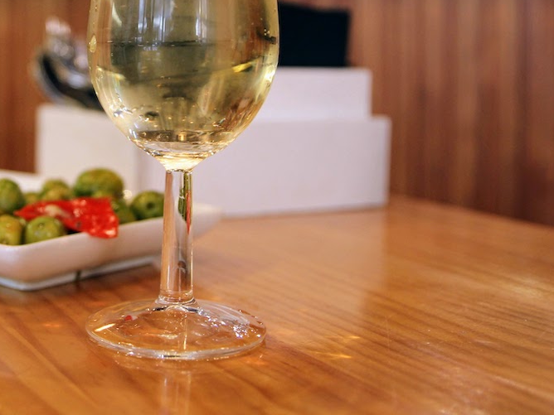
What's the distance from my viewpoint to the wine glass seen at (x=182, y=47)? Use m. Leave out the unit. 0.388
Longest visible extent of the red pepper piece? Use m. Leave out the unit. 0.034
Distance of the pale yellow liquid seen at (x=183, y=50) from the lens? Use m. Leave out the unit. 0.388
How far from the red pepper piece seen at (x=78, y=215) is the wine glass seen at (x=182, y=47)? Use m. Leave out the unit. 0.091
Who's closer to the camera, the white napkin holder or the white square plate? white square plate
